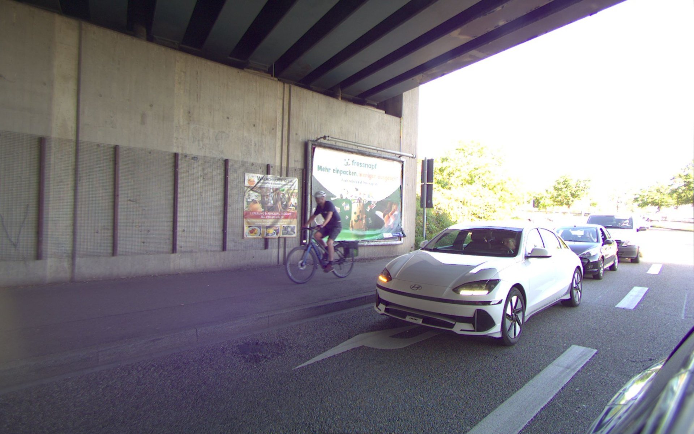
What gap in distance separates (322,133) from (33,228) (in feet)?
21.2

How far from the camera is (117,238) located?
22.0 ft

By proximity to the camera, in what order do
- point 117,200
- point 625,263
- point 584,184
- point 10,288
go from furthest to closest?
point 584,184
point 625,263
point 117,200
point 10,288

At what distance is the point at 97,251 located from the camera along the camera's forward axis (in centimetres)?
656

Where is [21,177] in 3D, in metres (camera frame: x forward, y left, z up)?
(5.87, 5.25, 0.57)

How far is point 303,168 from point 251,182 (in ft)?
5.12

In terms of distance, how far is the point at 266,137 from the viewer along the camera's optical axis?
8.73m

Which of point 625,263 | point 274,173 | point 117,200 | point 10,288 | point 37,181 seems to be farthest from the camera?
point 625,263

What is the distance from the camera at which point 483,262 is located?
15.2ft

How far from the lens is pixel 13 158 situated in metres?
5.81

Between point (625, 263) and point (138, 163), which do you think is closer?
point (138, 163)

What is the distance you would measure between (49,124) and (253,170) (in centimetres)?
377

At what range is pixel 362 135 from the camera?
425 inches

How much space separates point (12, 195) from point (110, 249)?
1630mm

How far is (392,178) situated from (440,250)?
6.37 m

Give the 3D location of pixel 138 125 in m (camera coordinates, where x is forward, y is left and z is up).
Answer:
(6.96, 3.95, 1.63)

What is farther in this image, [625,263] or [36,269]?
[625,263]

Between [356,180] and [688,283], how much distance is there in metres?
8.38

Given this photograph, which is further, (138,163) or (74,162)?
(138,163)

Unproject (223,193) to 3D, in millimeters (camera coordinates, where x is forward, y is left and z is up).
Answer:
(8050, 2667, 412)

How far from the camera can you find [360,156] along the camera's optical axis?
1060 centimetres

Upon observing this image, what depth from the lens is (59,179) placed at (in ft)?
20.5

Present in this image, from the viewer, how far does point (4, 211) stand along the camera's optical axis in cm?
575
